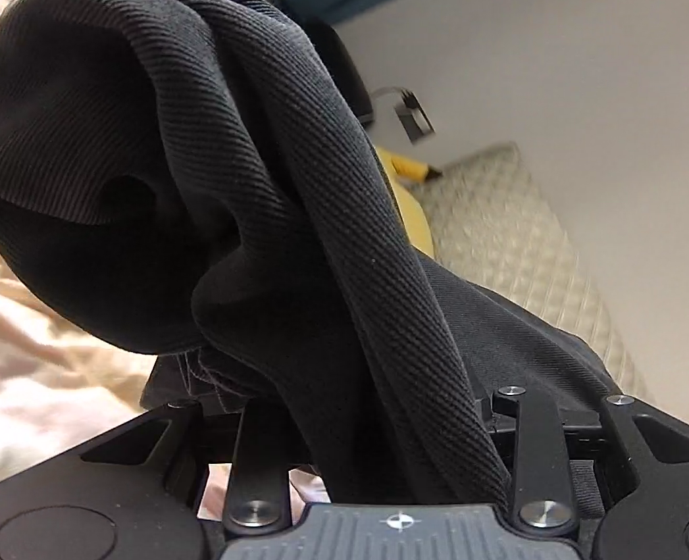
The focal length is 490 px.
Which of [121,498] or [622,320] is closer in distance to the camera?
[121,498]

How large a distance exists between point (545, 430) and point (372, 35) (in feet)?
6.918

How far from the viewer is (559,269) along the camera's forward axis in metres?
1.273

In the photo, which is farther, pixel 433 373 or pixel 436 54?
pixel 436 54

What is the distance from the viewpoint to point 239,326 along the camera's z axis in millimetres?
91

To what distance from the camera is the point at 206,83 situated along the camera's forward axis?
0.238ft

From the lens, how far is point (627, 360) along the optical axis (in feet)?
3.843

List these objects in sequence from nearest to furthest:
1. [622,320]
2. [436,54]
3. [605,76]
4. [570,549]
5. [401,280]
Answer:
[570,549] → [401,280] → [622,320] → [605,76] → [436,54]

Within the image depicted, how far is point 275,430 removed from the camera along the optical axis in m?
0.092

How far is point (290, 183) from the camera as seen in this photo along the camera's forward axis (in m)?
0.081

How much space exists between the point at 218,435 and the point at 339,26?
220.3cm

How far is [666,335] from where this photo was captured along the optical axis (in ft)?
3.781

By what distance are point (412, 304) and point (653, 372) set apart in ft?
4.515

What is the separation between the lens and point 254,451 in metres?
0.084

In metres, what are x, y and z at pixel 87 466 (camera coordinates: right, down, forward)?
(-0.044, 0.032, 0.071)

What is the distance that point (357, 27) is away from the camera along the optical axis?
6.391 ft

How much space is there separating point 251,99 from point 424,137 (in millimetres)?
1670

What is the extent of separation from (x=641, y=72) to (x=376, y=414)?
1782 mm

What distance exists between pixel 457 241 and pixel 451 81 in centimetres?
69.1

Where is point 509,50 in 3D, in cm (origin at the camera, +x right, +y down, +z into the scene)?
(59.8, -85.1, 161.8)

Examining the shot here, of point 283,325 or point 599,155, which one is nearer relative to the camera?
point 283,325

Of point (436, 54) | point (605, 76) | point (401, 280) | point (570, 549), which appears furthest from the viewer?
point (436, 54)

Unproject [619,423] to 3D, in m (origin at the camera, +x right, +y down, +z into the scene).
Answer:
(0.052, 0.029, 0.082)
